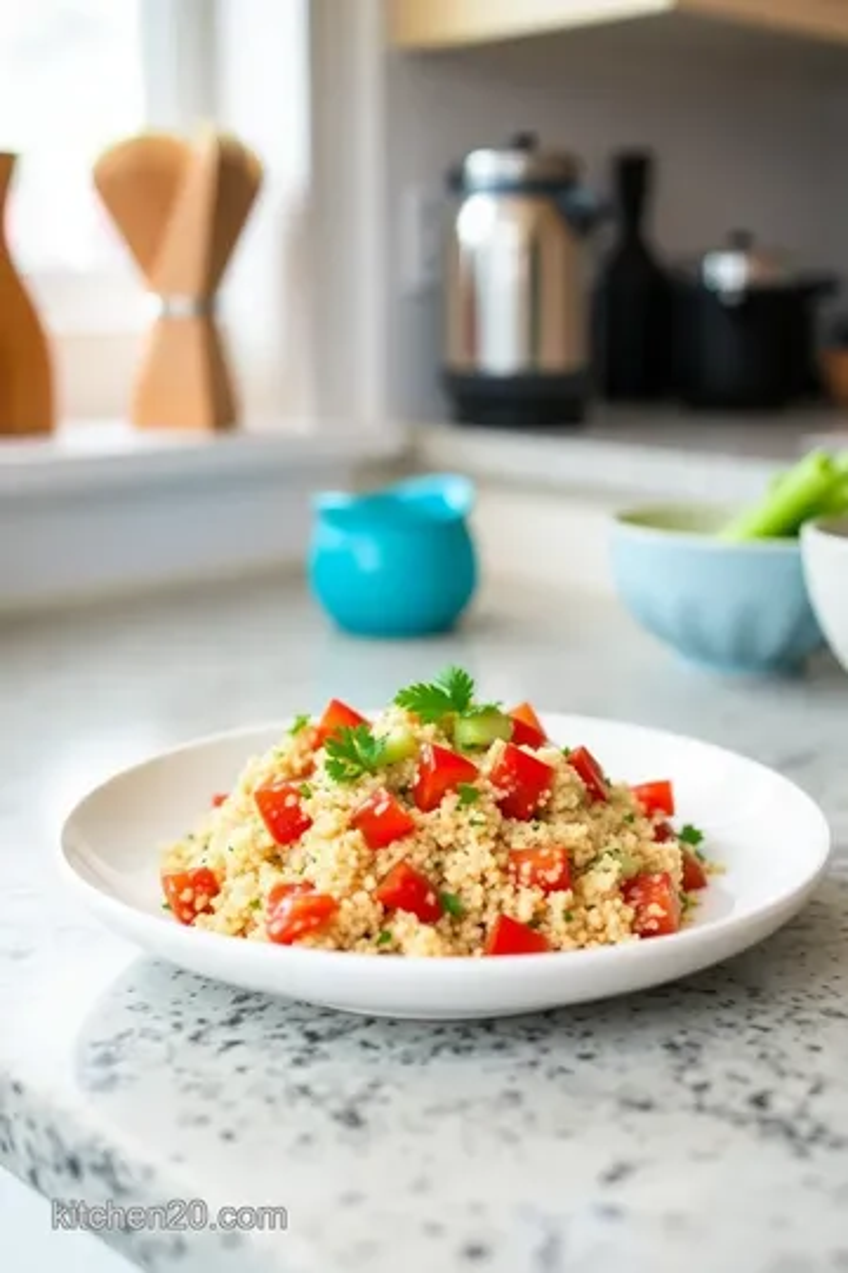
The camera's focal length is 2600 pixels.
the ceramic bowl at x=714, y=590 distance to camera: 4 ft
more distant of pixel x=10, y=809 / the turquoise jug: The turquoise jug
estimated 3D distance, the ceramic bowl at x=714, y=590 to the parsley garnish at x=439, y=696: 1 ft
